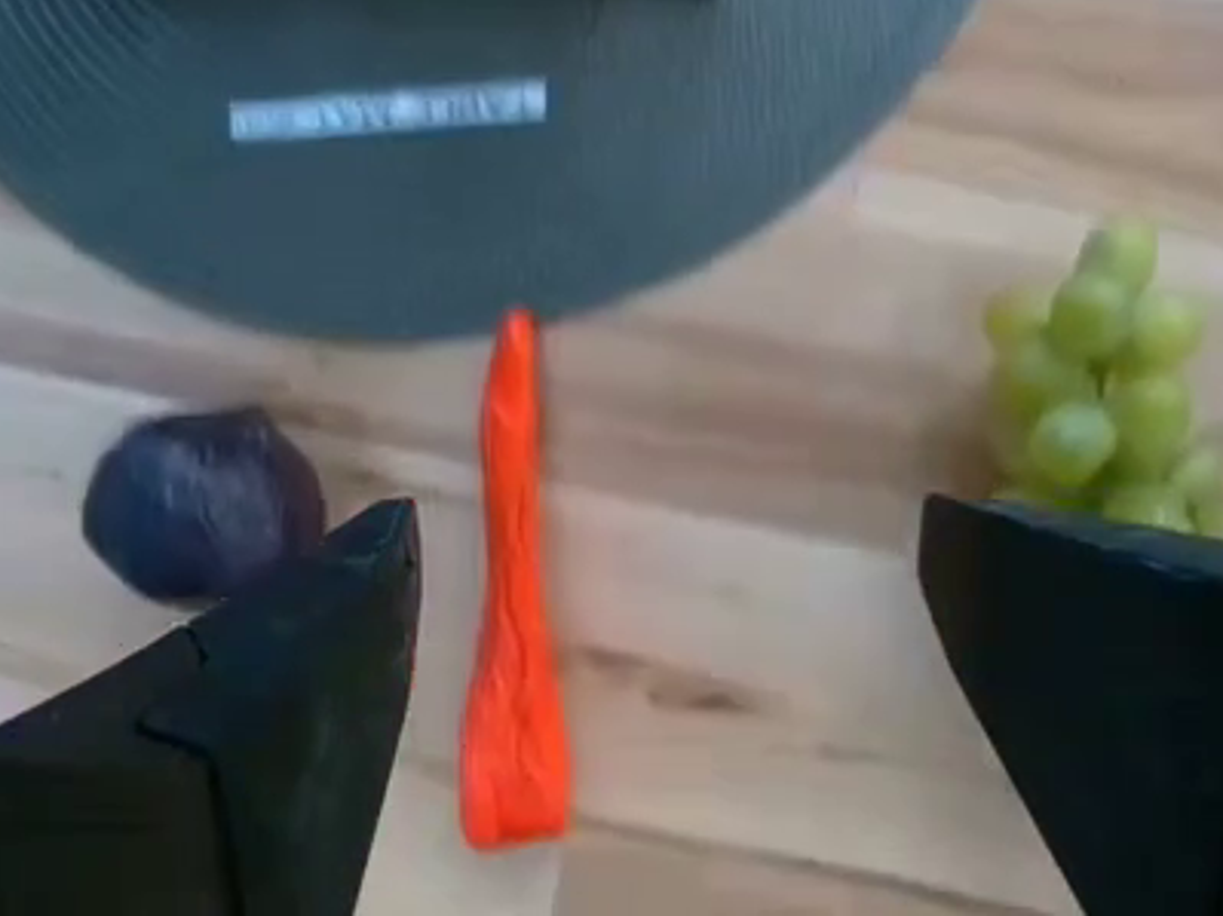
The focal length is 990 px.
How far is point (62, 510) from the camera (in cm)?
31.4
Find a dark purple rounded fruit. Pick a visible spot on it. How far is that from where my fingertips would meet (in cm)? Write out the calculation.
Where the fingertips would meet: pixel (676, 535), depth ~ 10.9 cm
Dark purple rounded fruit: pixel (206, 503), depth ~ 25.5 cm
Forward = object depth - fingertip depth = 25.5 - 10.9 = 14.6 cm
Right of the fingertips ~ -10.7 cm
Down from the fingertips ~ 1.7 cm
Total distance = sqrt(forward**2 + right**2 + down**2) = sqrt(14.6**2 + (-10.7)**2 + 1.7**2) = 18.2 cm
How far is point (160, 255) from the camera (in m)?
0.31
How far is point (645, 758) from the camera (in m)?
0.29
